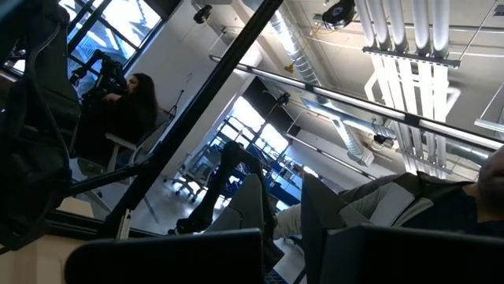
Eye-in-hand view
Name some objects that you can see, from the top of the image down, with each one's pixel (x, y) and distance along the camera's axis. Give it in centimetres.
black ceiling camera: [201, 16]; 436.6 cm
silver ventilation duct: [282, 23]; 309.6 cm
silver ventilation duct: [421, 39]; 183.4 cm
silver ventilation duct: [443, 50]; 180.4 cm
black ceiling camera: [283, 100]; 536.5 cm
fluorescent ceiling light: [357, 103]; 265.4 cm
window: [242, 110]; 506.4 cm
silver ventilation duct: [349, 119]; 403.9 cm
window: [227, 131]; 499.9 cm
window: [270, 135]; 530.0 cm
black ceiling camera: [379, 139]; 411.7 cm
fluorescent ceiling light: [487, 143]; 188.2 cm
black metal frame: [147, 173]; 64.7 cm

